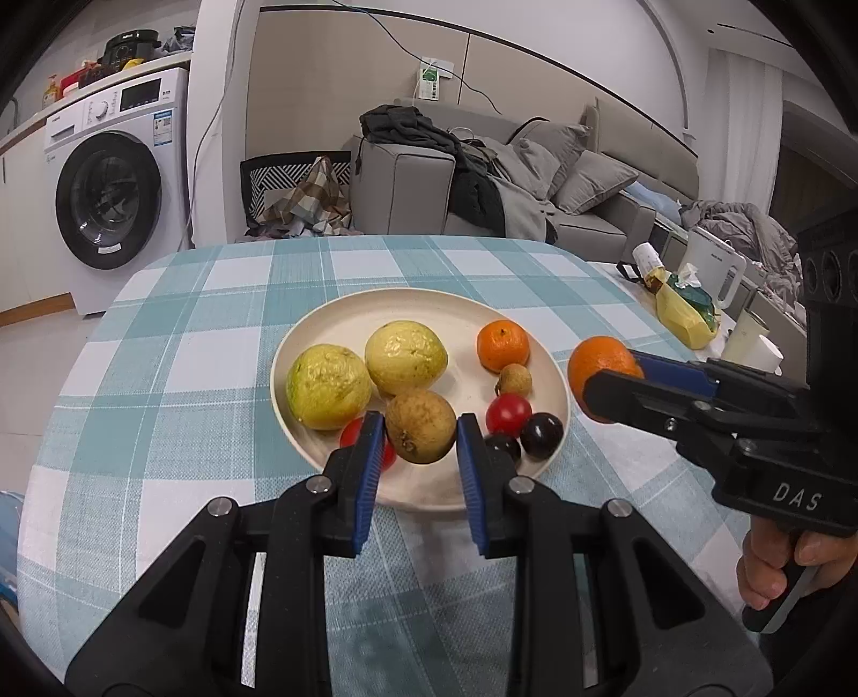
Would the large orange at pixel (x=601, y=365) mostly fit inside a crop of the image's right half?
(1) yes
(2) no
-> 1
Which direction would be a mistaken instruction for sliding from the brown round fruit at pixel (x=421, y=433) over to the large orange at pixel (x=601, y=365) in this image, right or left?
(1) right
(2) left
-> 2
